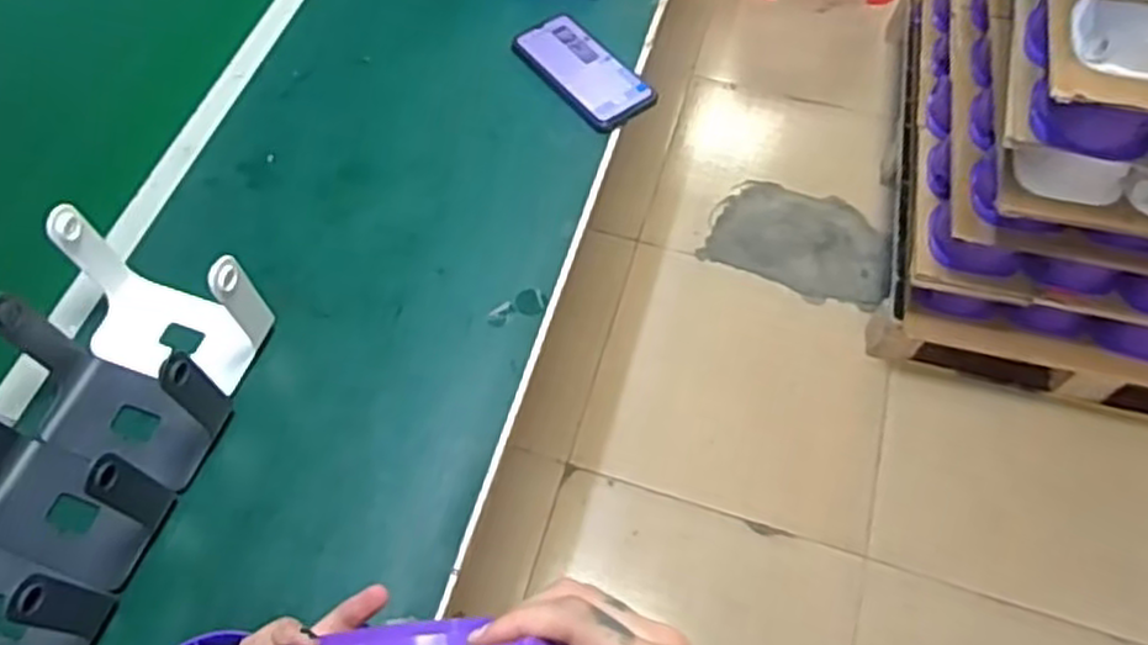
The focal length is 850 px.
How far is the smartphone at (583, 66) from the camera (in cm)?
90.1
